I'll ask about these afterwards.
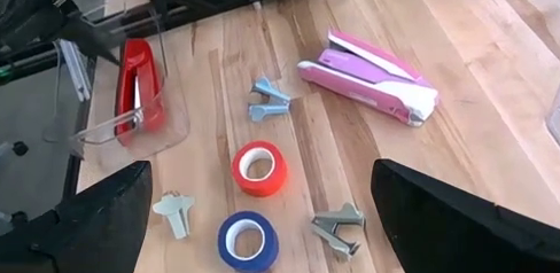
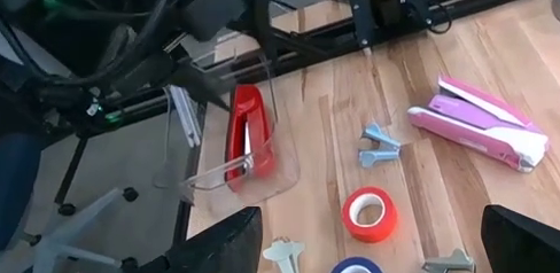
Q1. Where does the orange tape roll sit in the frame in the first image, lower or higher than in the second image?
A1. higher

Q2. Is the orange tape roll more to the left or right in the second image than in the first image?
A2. right

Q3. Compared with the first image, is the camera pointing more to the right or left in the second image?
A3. left

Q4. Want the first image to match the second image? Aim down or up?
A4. up

